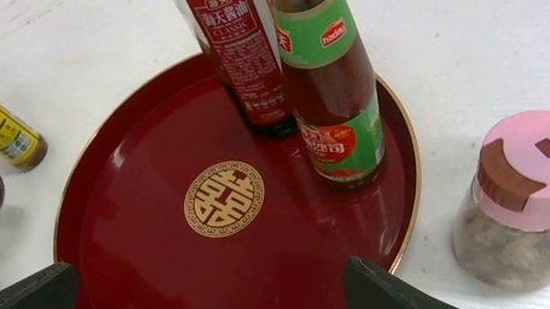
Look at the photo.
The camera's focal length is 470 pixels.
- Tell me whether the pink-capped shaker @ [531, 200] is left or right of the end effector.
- Going by the photo, right.
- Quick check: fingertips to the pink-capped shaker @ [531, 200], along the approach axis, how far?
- 4.9 cm more.
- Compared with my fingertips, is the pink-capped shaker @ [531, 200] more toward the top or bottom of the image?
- The pink-capped shaker @ [531, 200] is closer to the top edge than the fingertips.
